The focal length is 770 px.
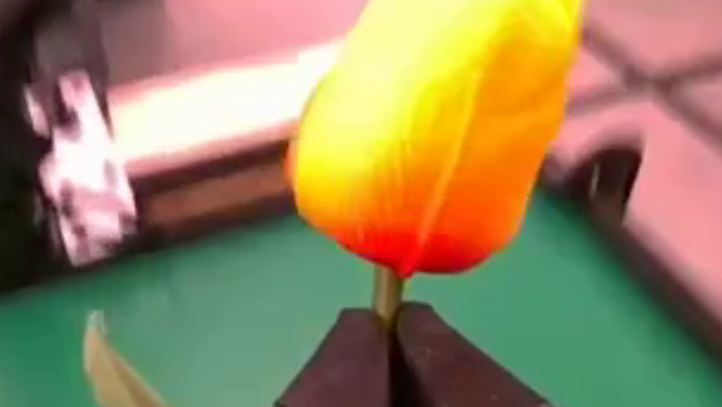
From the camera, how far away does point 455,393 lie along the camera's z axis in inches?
3.02

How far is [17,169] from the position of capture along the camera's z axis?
0.417 metres

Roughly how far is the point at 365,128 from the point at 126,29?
8.305 feet

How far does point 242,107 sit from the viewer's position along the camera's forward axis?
0.619 meters

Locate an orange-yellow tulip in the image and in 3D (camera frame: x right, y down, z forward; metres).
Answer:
(441,81), at (0.009, -0.014, 0.092)

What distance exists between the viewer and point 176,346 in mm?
460

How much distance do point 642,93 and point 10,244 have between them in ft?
7.337

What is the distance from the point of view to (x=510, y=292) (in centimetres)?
50.3

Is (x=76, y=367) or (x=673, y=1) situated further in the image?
(x=673, y=1)

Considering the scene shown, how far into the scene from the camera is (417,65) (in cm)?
9.2

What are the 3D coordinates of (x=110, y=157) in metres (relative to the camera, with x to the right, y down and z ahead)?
(-0.177, -0.032, 0.527)

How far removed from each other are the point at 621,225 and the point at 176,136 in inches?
12.93

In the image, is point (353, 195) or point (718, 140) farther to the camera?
point (718, 140)

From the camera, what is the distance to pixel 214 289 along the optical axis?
496 millimetres

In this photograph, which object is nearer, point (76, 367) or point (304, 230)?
point (76, 367)

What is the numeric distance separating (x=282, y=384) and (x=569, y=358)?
170 millimetres

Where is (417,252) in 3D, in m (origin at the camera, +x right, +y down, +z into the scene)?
(0.007, 0.006, 0.099)

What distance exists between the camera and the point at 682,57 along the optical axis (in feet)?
8.283
